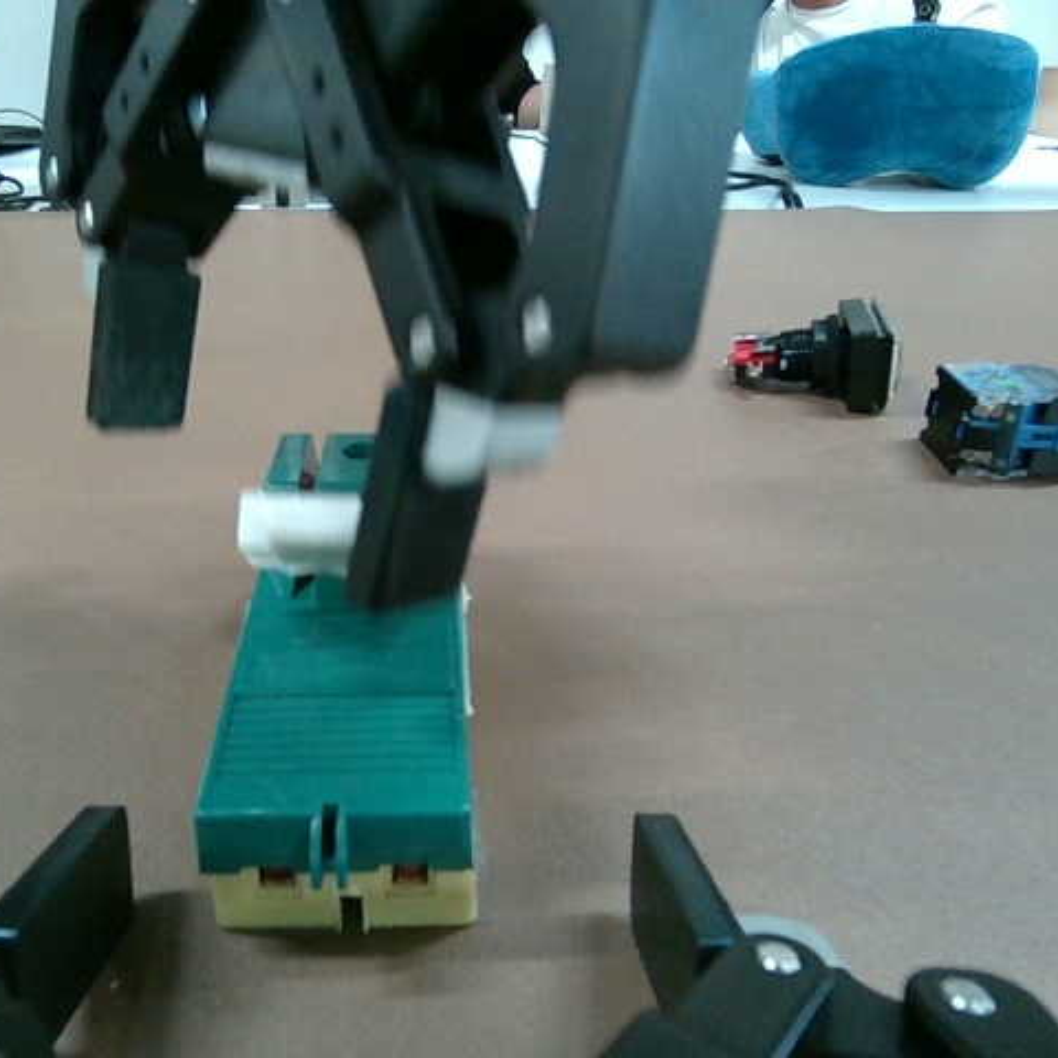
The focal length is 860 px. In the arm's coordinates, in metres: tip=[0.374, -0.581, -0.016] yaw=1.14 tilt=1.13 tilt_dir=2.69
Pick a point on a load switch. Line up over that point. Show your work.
Load switch: pixel (342, 737)
Spot straight below the gripper: (380, 861)
Offset right in the picture ≈ -0.005 m
Offset up in the picture ≈ -0.006 m (as if seen from straight overhead; perspective puts the point's pixel above the landing spot)
Picture right, in the arm's axes = (cos(yaw), sin(yaw)) = (cos(1.14), sin(1.14)) = (0.418, 0.909)
Picture up, in the arm's axes = (-sin(yaw), cos(yaw)) = (-0.909, 0.418)
Move = offset right × picture right + offset up × picture up = -0.005 × (0.418, 0.909) + (-0.006) × (-0.909, 0.418) = (0.003, -0.007) m
New position = tip + move = (0.374, -0.581) + (0.003, -0.007) = (0.377, -0.588) m
Distance to move = √(0.003² + (-0.007)²) = 0.008 m
Lined up already (within 0.02 m)? 0.008 < 0.02, so yes
